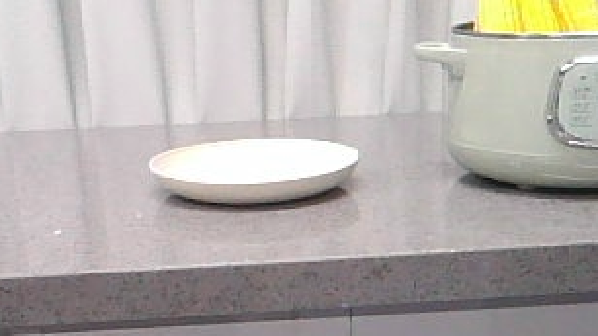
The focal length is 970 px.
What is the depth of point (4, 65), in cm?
126.1
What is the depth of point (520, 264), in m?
0.72
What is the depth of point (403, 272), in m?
0.71
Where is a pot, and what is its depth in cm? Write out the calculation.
Position in the image: (550, 110)
Edge pixels: (584, 34), (592, 186)
Size in pixels = sqrt((592 - 584)^2 + (186 - 34)^2) = 152 px
Physical size: about 12.4 cm
Depth = focal length * physical size / size in pixels = 970 * 12.4 / 152 = 79.1 cm
